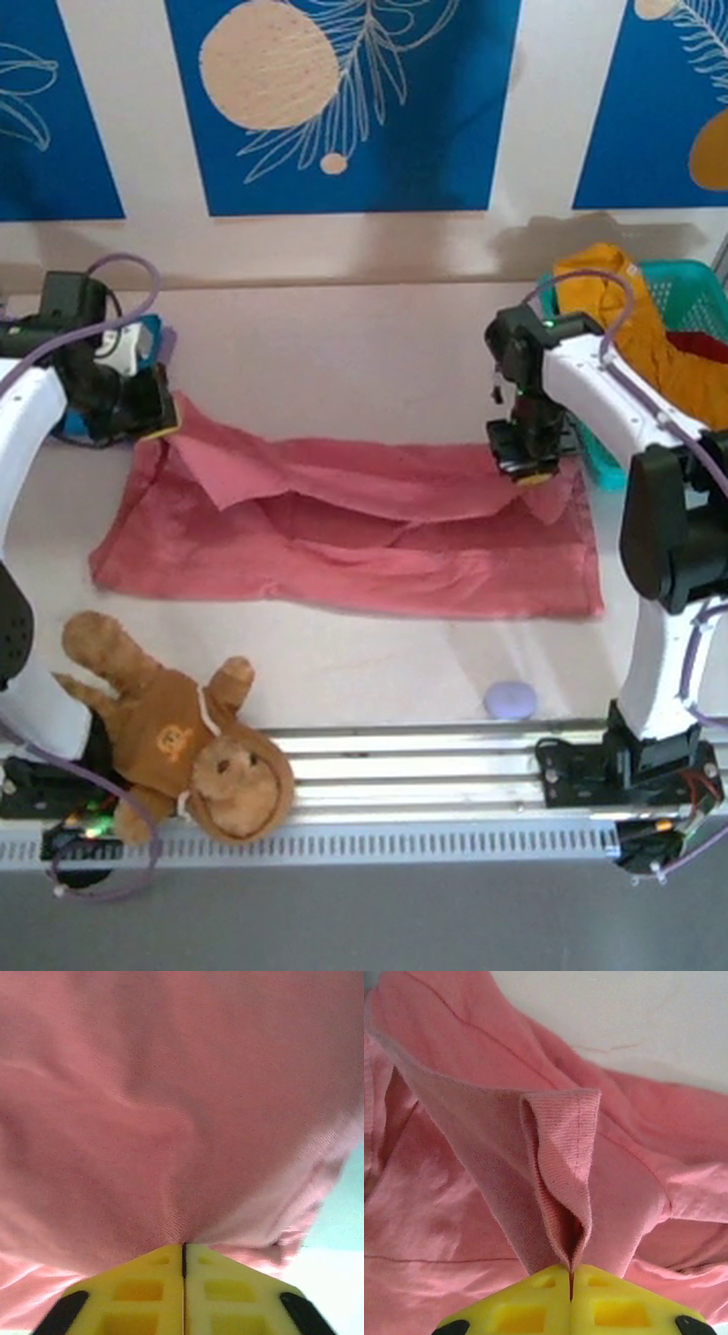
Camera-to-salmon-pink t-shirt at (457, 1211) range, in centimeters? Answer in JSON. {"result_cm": 25}
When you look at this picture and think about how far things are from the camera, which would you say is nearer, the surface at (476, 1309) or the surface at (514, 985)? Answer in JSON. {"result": "surface at (476, 1309)"}
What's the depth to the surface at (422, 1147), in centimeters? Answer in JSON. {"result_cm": 23}
